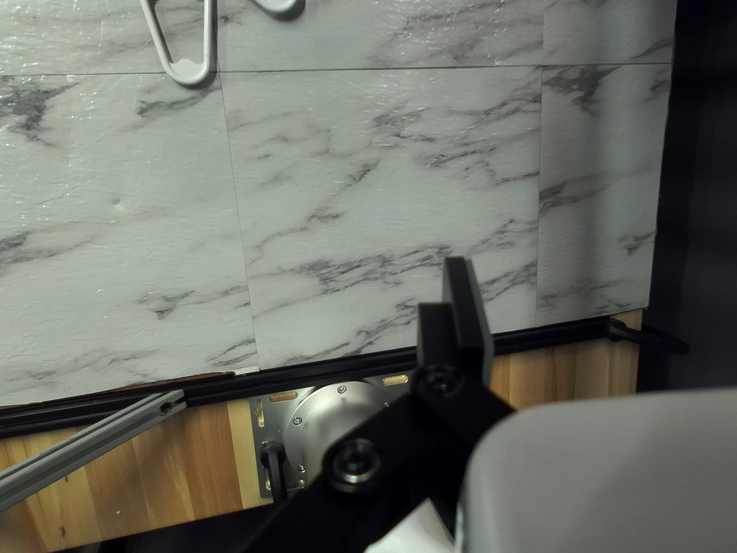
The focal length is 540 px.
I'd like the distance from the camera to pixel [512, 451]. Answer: Approx. 2.8 inches
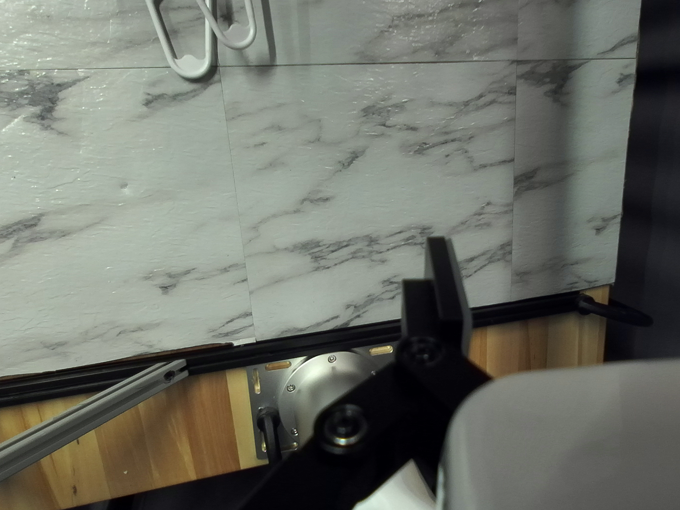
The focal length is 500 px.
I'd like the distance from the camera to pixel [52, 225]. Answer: Approx. 19.1 inches
